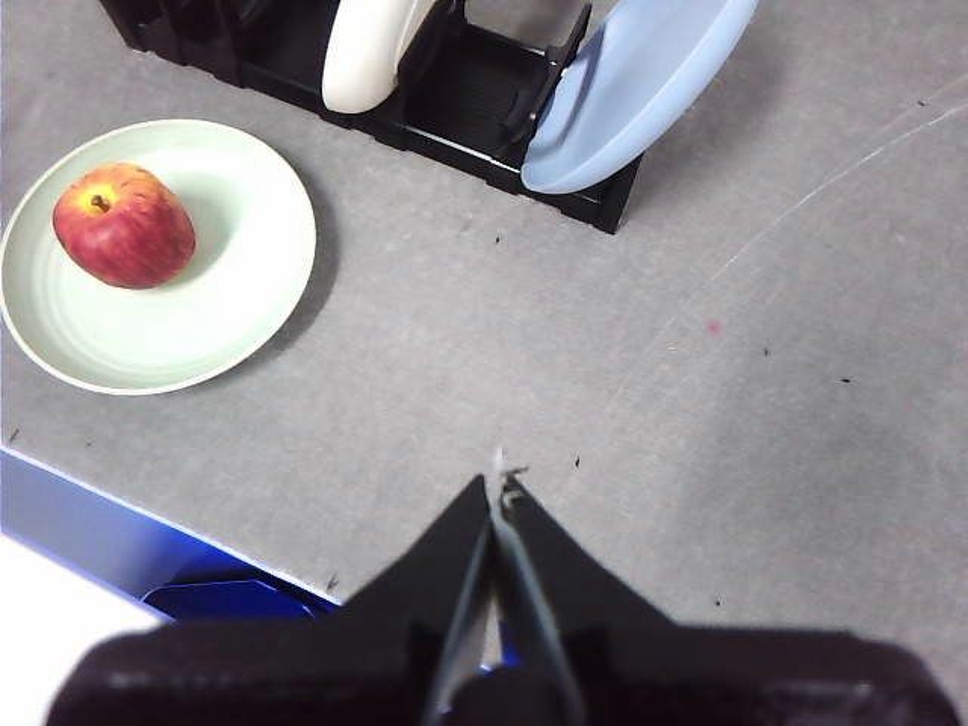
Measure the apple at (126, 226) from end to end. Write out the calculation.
Physical size: about 7.0 cm
Endpoints: (82, 271), (167, 186)
Size in the image = sqrt((167 - 82)^2 + (271 - 186)^2) = 120 px
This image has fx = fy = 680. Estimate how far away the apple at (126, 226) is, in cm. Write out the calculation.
Depth = focal length * physical size / size in the image = 680 * 7.0 / 120 = 39.7 cm
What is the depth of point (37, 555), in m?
0.401
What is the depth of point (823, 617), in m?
0.401
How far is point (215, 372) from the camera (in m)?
0.419
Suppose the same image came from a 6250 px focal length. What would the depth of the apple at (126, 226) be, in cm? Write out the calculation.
Depth = focal length * physical size / size in the image = 6250 * 7.0 / 120 = 364.6 cm
